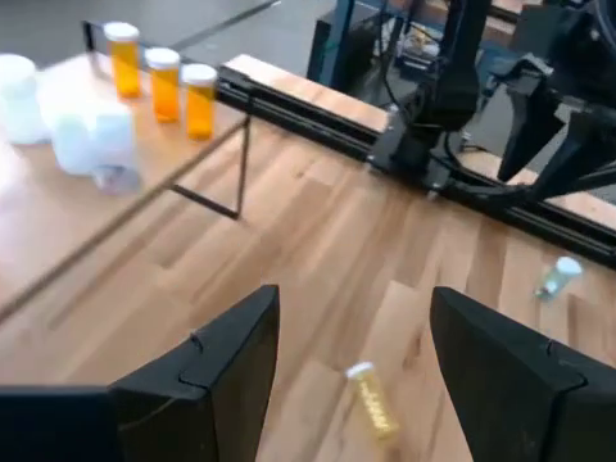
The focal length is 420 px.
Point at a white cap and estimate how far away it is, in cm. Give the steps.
Pixel: (121, 32)
Edges: (104, 32), (137, 32)
Apparent size = 137 - 104 = 33 px
Actual size: about 2.8 cm
Depth = focal length * actual size / apparent size = 420 * 2.8 / 33 = 35.6 cm
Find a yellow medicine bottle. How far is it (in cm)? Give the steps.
Pixel: (198, 75)
Edges: (198, 64), (198, 139)
Apparent size = 139 - 64 = 75 px
Actual size: about 6.6 cm
Depth = focal length * actual size / apparent size = 420 * 6.6 / 75 = 37.0 cm
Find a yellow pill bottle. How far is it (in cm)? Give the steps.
Pixel: (161, 57)
Edges: (162, 48), (162, 121)
Apparent size = 121 - 48 = 73 px
Actual size: about 6.4 cm
Depth = focal length * actual size / apparent size = 420 * 6.4 / 73 = 36.8 cm
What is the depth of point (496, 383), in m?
0.074
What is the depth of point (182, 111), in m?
0.404
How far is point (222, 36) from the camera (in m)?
2.752
